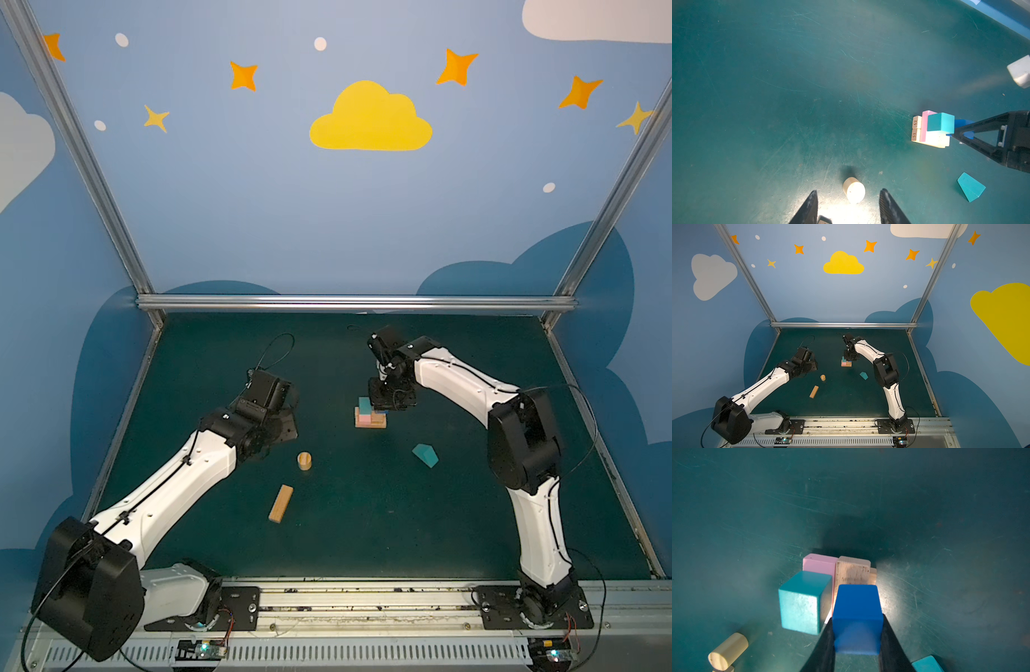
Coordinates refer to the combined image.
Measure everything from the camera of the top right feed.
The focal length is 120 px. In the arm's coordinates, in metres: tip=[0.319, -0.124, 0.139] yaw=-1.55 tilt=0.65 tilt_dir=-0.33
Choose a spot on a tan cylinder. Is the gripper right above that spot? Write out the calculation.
Tan cylinder: at (854, 190)
Where the gripper would land: (828, 163)
Gap right in the image ≈ 0.036 m
Gap up in the image ≈ -0.034 m
Image right, in the arm's axes = (cos(yaw), sin(yaw)) = (cos(-1.55), sin(-1.55)) = (0.021, -1.000)
Image up, in the arm's axes = (-sin(yaw), cos(yaw)) = (1.000, 0.021)
Move = gap right · image right + gap up · image up = 0.036 · (0.021, -1.000) + (-0.034) · (1.000, 0.021) = (-0.033, -0.037) m
Target = tip + move = (0.319, -0.124) + (-0.033, -0.037) = (0.286, -0.161) m
Distance to move = √((-0.033)² + (-0.037)²) = 0.050 m
Lined up (within 0.02 m)? 0.050 ≥ 0.02, so no
